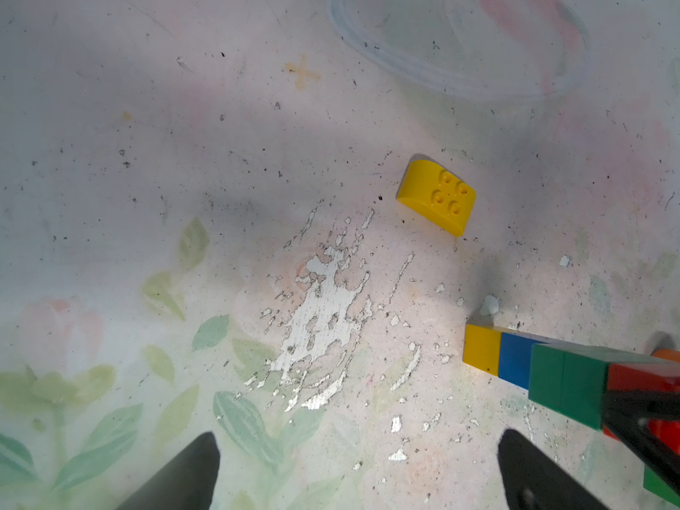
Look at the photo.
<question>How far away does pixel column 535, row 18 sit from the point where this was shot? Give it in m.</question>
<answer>0.270 meters or so.</answer>
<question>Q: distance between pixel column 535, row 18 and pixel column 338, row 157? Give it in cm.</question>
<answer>23.8 centimeters</answer>
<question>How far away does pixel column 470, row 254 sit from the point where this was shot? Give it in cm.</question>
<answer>Approximately 24.0 centimeters.</answer>
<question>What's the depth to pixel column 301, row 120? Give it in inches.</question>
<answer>It's 8.2 inches away.</answer>
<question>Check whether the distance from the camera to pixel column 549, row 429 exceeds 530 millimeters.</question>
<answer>no</answer>
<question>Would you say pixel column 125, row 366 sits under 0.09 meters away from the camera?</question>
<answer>no</answer>
